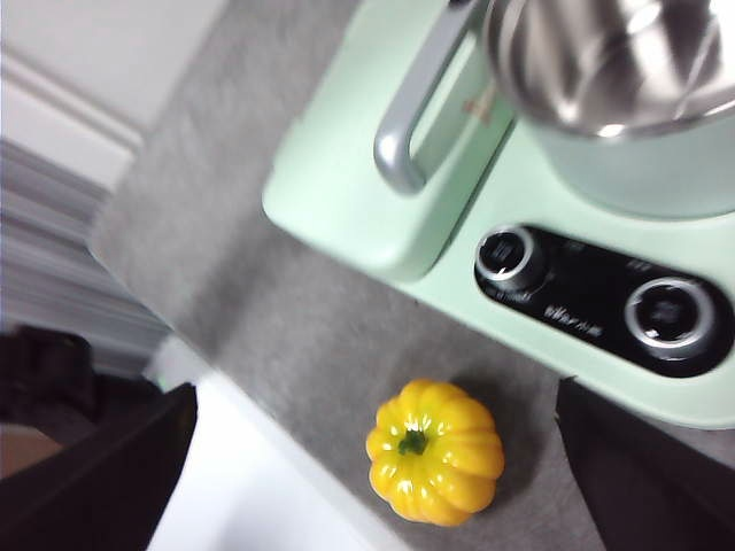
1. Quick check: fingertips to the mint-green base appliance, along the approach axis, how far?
~23.0 cm
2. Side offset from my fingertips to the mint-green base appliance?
7.0 cm right
